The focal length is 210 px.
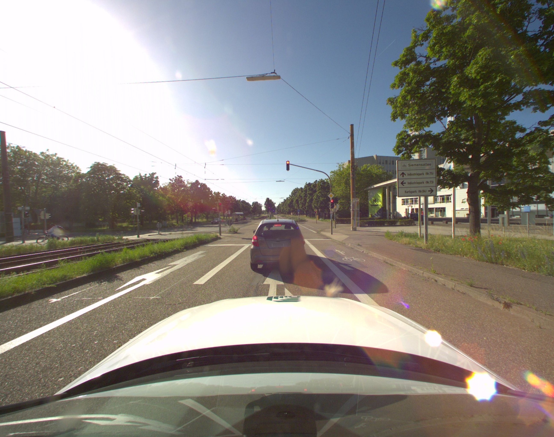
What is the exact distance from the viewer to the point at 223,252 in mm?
9433

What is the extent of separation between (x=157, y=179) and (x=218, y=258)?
150ft

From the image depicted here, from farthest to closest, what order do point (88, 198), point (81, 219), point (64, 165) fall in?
point (64, 165)
point (81, 219)
point (88, 198)

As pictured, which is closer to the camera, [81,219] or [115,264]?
[115,264]

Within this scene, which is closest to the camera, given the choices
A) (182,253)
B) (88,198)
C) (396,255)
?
(396,255)

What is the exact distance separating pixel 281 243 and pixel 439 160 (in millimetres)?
9106

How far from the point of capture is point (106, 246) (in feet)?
45.6

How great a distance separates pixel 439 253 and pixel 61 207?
58951 mm

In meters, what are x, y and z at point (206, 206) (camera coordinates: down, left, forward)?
(-3.55, 24.84, 69.13)

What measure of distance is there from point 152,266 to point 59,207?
5211cm

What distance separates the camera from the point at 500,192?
10.3 metres

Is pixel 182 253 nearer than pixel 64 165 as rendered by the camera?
Yes

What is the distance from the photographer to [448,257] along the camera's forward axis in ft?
24.1

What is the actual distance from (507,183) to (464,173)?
3.58 m

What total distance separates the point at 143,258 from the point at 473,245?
1169 centimetres

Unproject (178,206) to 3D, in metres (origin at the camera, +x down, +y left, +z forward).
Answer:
(-2.91, 29.05, 58.62)

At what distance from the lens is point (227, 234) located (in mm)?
19748

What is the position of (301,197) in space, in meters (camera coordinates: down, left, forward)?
(-7.40, -7.71, 77.75)

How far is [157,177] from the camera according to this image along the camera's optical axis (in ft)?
149

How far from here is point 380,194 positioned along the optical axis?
4850 centimetres

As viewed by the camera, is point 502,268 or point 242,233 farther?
point 242,233

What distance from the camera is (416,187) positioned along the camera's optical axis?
1009 cm

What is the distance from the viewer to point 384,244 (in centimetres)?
1064
